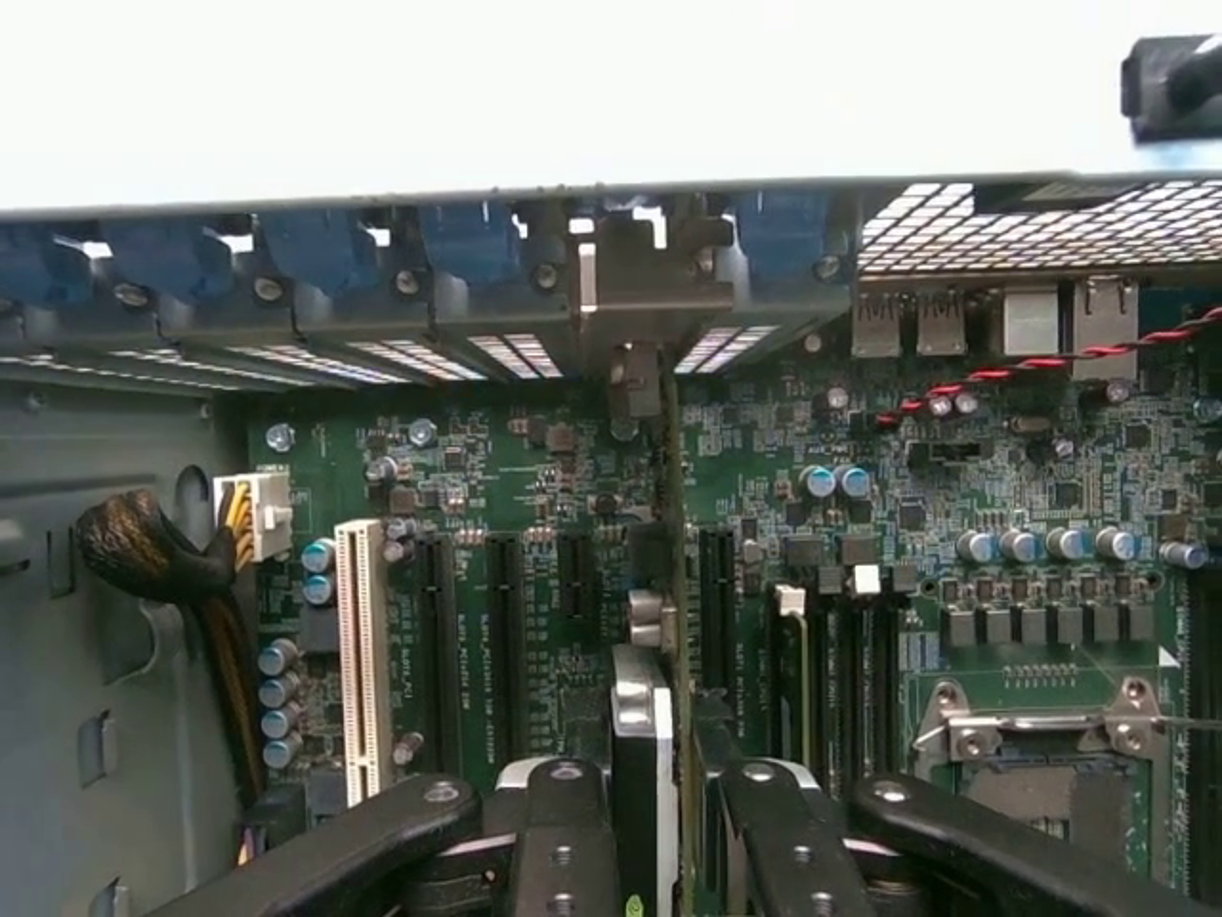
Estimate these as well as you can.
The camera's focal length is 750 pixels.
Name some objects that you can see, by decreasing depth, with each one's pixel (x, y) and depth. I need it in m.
1. green computer motherboard: [955, 600]; 0.220 m
2. black cable bundle: [126, 539]; 0.153 m

